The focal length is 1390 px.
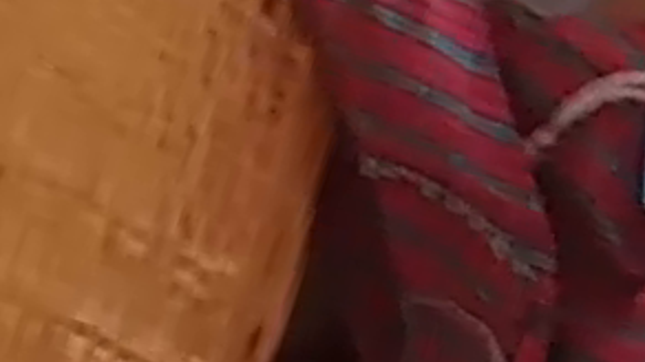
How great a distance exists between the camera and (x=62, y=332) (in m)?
0.56

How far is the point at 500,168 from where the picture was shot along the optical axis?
0.60 m

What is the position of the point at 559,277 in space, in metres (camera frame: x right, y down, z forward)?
(0.101, 0.041, 0.587)

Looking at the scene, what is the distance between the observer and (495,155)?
0.60 metres

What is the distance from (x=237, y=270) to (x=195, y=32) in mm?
112

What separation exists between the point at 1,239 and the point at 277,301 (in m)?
0.14

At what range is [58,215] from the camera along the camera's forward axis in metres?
0.57

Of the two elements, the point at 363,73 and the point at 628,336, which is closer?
the point at 628,336

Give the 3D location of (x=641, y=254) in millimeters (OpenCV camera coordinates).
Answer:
(137, 32, 590)

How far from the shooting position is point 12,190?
1.836 feet

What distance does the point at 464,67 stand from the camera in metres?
0.60

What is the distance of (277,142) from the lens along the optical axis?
663mm

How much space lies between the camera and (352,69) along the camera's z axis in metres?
0.66

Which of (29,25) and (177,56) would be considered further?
(177,56)

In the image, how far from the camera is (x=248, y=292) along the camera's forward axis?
635 millimetres

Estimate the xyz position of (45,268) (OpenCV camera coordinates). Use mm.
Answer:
(-111, 35, 565)

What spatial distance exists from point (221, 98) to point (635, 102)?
0.19 meters

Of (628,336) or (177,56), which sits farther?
(177,56)

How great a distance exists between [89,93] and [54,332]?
0.329 ft

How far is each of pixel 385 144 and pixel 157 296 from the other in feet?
0.41

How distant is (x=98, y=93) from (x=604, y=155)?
0.22 meters
